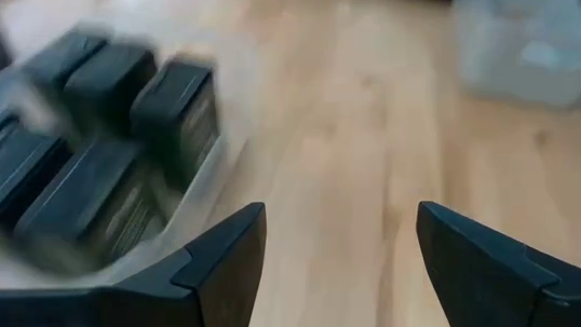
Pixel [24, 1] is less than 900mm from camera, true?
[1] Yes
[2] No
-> [1]
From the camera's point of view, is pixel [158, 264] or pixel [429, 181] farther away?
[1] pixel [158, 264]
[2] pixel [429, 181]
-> [2]
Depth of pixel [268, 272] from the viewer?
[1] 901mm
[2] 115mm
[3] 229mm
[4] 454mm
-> [3]
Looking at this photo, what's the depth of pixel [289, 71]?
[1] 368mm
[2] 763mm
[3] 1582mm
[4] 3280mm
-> [1]
